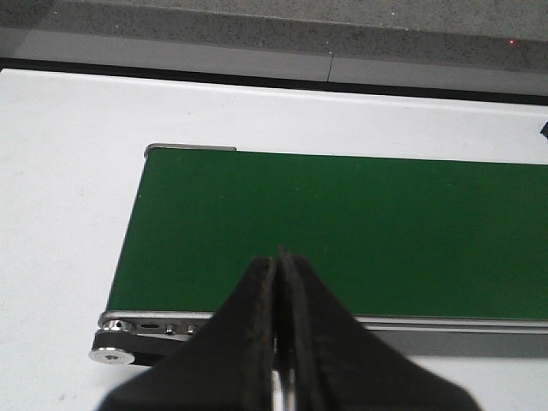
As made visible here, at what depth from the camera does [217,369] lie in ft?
0.200

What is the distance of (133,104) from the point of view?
0.507m

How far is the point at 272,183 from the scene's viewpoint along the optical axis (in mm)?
354

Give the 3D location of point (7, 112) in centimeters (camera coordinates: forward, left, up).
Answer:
(48.1, 30.4, 8.4)

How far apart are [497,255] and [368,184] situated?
0.363ft

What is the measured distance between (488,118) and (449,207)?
0.823 ft

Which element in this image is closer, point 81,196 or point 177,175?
point 177,175

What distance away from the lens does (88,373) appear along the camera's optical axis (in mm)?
310

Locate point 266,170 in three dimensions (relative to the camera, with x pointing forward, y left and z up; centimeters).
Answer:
(36.3, 0.7, 1.4)

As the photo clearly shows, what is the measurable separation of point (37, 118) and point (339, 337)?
1.654ft

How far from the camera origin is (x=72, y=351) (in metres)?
0.319

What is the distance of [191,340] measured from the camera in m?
0.072

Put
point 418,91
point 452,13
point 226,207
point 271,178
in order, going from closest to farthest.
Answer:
point 226,207 → point 271,178 → point 452,13 → point 418,91

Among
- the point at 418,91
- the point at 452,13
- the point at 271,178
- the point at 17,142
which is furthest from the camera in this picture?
the point at 418,91

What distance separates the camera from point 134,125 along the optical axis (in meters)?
0.484

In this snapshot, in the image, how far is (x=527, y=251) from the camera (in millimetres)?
326

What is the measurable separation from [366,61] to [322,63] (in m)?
0.053

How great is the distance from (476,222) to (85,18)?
0.460 metres

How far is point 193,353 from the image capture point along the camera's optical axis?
0.066 m

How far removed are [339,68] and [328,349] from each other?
1.642 feet

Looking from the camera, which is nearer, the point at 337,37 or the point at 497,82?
the point at 337,37

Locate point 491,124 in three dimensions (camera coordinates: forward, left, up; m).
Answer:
(0.533, -0.273, 0.078)

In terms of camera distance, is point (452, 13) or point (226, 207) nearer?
point (226, 207)
